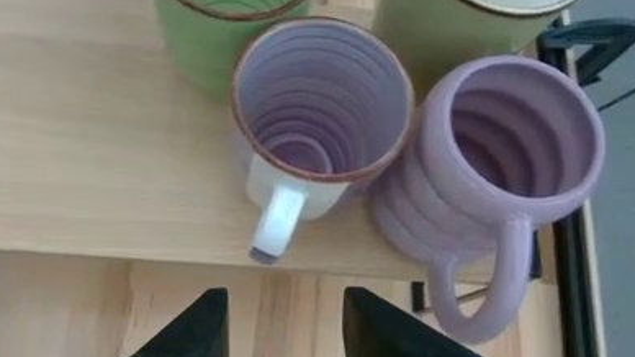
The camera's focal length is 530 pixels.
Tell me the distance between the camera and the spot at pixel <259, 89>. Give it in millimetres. The spot at pixel <259, 89> sits about 276 mm away.
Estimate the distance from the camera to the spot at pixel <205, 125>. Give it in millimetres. Roughly 345 mm from the viewpoint.
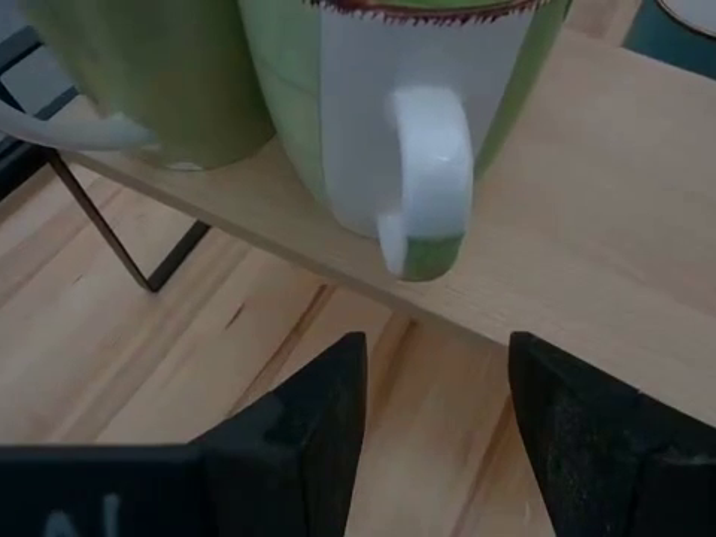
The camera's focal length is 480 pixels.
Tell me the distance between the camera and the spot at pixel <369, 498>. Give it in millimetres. The spot at pixel <369, 498> sits about 287 mm away.
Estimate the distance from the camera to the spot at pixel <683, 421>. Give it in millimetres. Roughly 62 mm from the viewpoint.
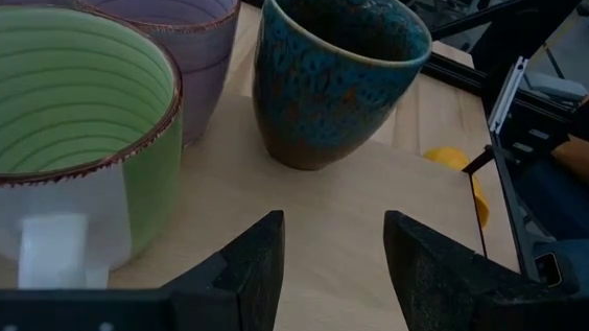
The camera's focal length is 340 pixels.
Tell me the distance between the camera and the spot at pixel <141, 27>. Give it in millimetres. The spot at pixel <141, 27> sits about 149 mm away.
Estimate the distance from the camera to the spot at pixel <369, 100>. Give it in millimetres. Roughly 178 mm from the viewpoint.
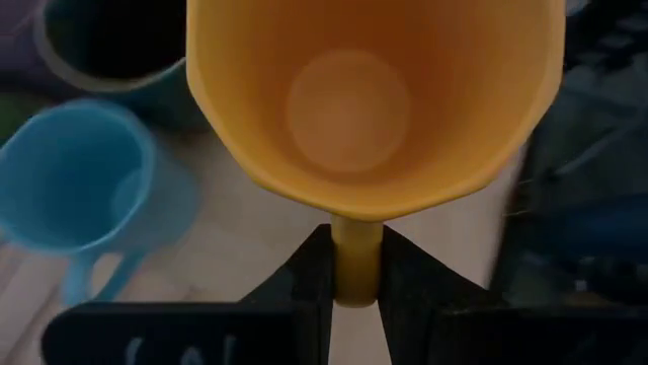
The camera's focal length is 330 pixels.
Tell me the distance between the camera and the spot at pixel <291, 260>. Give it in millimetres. The spot at pixel <291, 260> sits about 79 mm away.
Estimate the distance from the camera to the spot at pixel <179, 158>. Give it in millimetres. Roughly 284 mm from the viewpoint.
